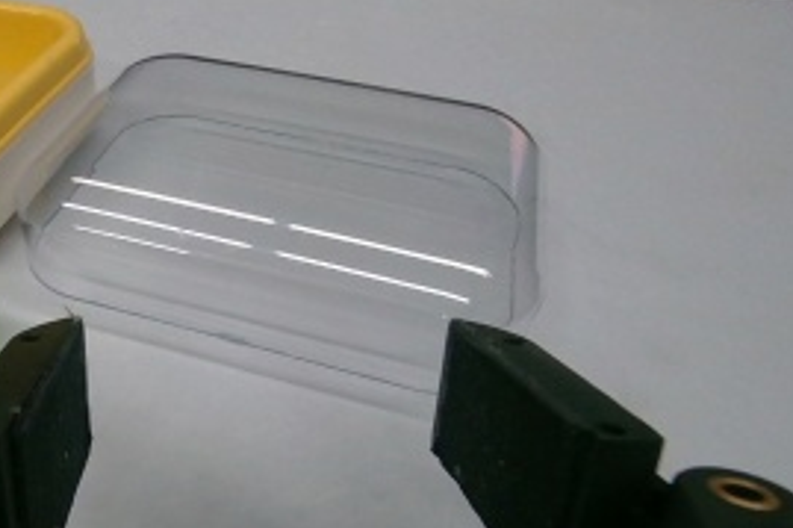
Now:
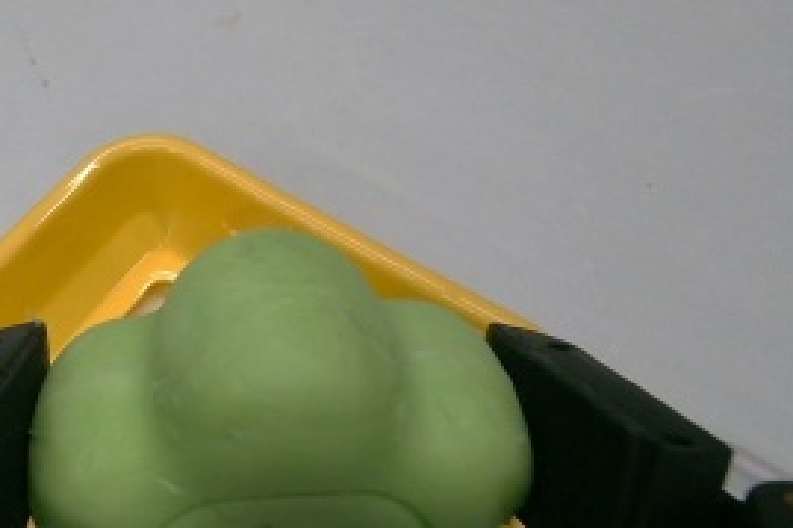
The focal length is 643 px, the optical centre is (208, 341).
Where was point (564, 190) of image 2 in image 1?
[122, 27]
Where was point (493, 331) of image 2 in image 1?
on the gripper
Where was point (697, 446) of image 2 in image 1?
on the gripper
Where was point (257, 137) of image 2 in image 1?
out of view
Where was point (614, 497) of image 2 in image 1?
on the gripper
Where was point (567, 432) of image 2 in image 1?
on the gripper
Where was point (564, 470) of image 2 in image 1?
on the gripper
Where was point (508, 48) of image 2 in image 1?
out of view
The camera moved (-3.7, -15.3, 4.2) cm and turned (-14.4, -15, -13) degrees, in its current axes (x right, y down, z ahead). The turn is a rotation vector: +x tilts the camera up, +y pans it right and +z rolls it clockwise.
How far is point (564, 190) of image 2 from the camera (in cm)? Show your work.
Same point in image 1: (122, 27)
Lens distortion: small
With the camera's turn undone = (122, 27) rotated by (14.4, 15, 13) degrees = (399, -207)
Parallax in y = -207 − 190 = -397 px
Pixels from centre = -207 − 341 = -548 px
Depth = (focal length × move down − pixels from centre × move ahead) ÷ parallax = (643 × (-15.3) − (-548) × 4.2) ÷ (-397) = (-9837.9 − (-2301.6)) ÷ (-397) = -7536.3 ÷ (-397) = 19.0 cm
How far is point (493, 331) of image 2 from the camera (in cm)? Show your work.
Same point in image 1: it moves with the camera, so can't triangulate
Depth ≈ 9.4 cm
